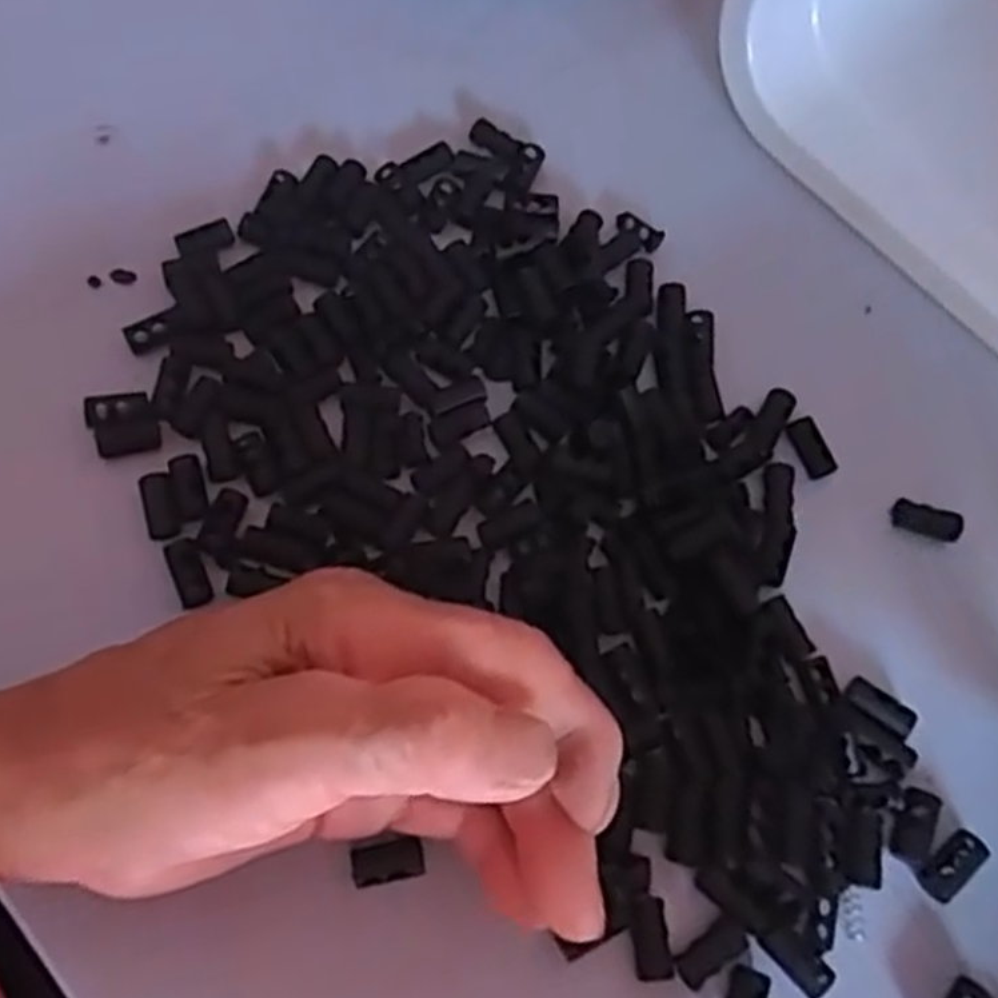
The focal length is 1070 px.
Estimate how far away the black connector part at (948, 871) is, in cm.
27.1
